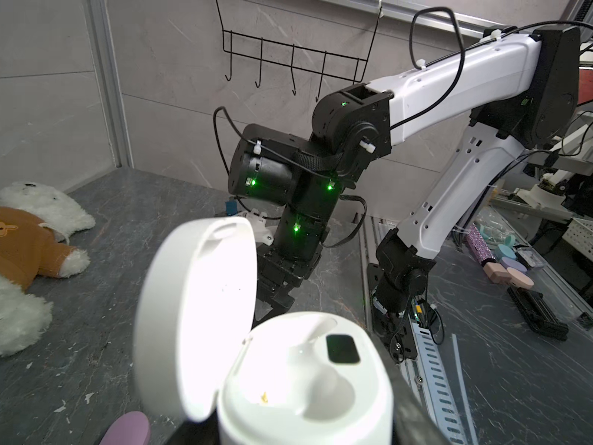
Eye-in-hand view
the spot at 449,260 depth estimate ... 0.65 m
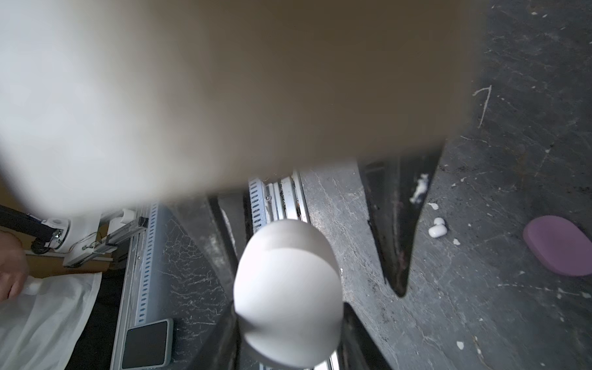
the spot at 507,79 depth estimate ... 0.34 m
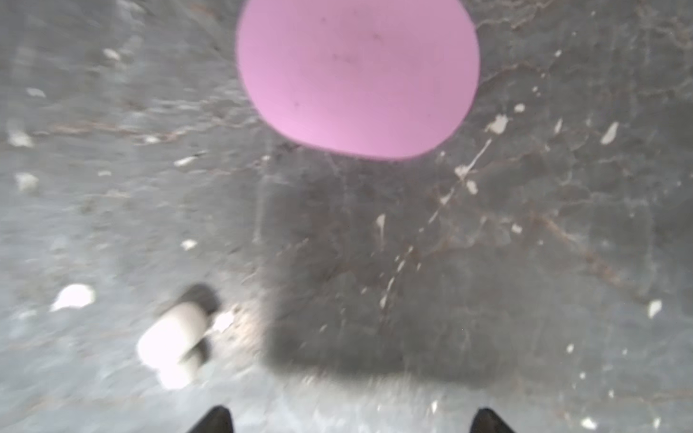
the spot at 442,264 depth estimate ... 0.11 m
